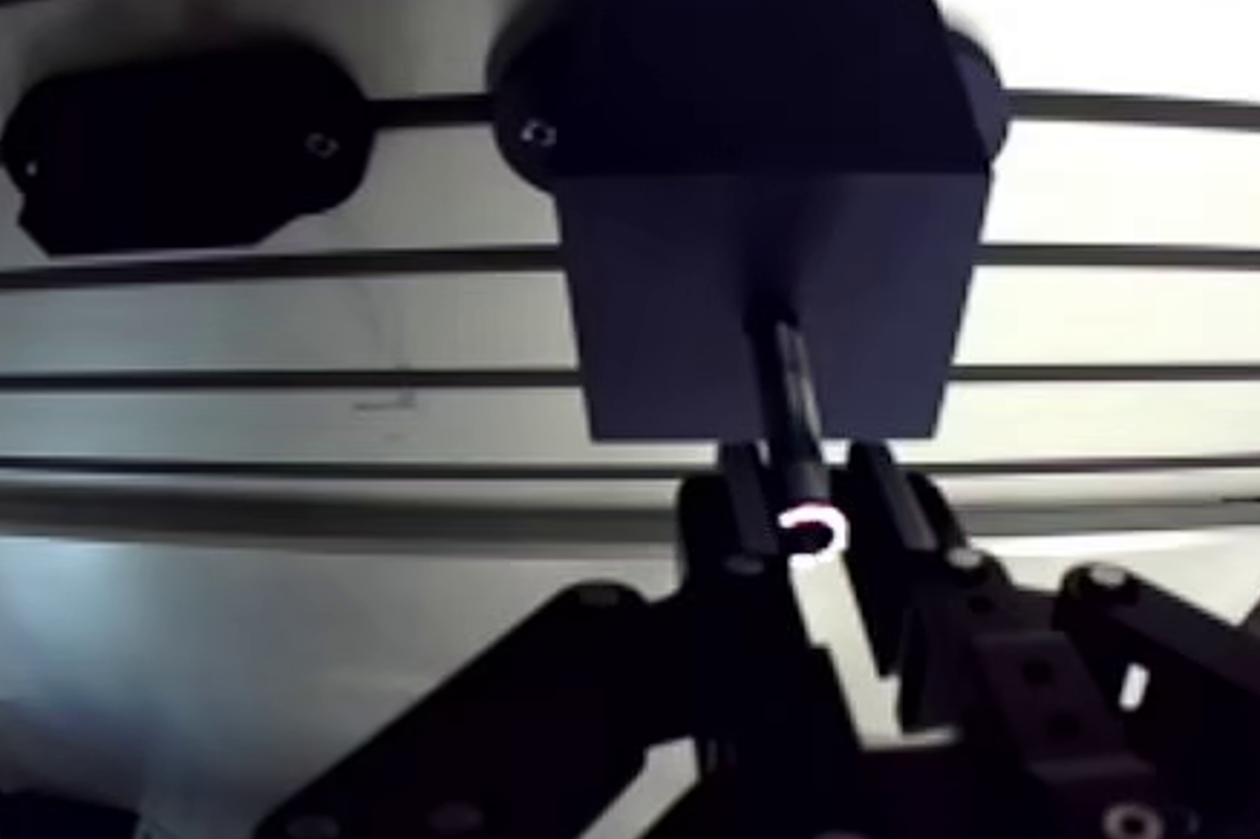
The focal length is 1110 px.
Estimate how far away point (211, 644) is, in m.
0.476
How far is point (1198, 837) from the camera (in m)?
0.081
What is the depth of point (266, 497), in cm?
39.9
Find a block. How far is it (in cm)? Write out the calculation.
Position in the image: (762, 171)
Opposite edges: (555, 201), (987, 201)
Apparent size = 987 - 555 = 432 px
Physical size ≈ 7.4 cm
Distance from the camera = focal length · physical size / apparent size = 1110 · 7.4 / 432 = 19.0 cm
